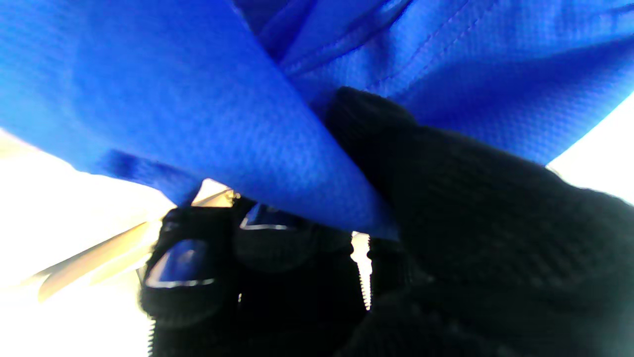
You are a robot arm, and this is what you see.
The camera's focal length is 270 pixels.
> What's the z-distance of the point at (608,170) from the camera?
The estimated depth of the point at (608,170) from the camera is 19.3 inches.
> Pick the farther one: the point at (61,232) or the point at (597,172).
Comparing the point at (597,172) and the point at (61,232), the more distant object is the point at (597,172).
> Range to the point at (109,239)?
From where the picture was taken, the point at (109,239) is about 15.7 inches away.
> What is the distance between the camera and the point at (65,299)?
The point at (65,299) has a depth from the camera of 14.2 inches.
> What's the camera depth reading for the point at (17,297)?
The estimated depth of the point at (17,297) from the camera is 13.9 inches.
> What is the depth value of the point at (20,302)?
Measured from the camera, the point at (20,302) is 13.8 inches away.
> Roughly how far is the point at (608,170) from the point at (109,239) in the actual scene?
Going straight from the point at (608,170) to the point at (109,239) covers 33.8 inches.
